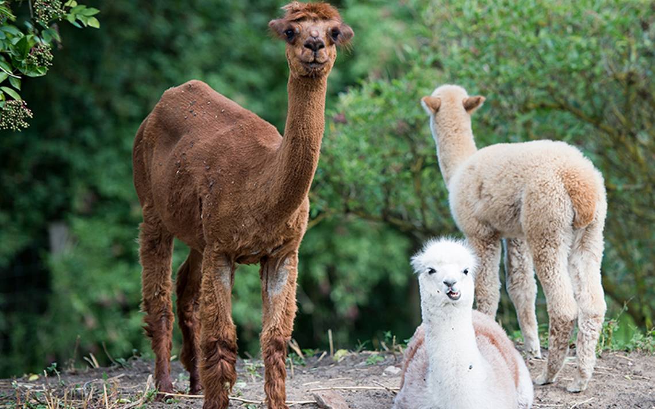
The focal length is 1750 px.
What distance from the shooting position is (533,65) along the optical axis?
637 inches

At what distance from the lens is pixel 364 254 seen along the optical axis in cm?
2634

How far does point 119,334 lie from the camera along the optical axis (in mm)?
22219

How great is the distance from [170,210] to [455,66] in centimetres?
621

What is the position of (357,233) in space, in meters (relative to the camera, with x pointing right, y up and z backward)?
(0.47, -0.45, -27.27)

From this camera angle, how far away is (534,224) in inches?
429

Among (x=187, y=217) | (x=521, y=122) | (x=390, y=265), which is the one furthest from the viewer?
(x=390, y=265)

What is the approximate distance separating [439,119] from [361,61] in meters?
13.5

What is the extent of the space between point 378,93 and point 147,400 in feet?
47.0

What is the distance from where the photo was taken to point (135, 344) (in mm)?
23437

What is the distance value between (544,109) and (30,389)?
6750 millimetres

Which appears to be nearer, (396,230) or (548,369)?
(548,369)

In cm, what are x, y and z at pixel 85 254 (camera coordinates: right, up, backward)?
(-314, -64, -2262)

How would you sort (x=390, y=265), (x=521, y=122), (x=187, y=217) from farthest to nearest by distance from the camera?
(x=390, y=265)
(x=521, y=122)
(x=187, y=217)

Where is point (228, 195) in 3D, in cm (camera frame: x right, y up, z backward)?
(-56, 5, -979)

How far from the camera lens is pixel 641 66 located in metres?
16.2

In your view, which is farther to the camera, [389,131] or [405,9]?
[405,9]

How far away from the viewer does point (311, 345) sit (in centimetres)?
2878

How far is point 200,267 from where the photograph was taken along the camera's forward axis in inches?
476

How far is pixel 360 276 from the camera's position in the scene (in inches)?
1079

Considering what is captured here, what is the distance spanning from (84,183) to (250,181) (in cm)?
1450

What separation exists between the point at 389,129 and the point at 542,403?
756 centimetres

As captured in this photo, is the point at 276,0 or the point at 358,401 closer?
the point at 358,401
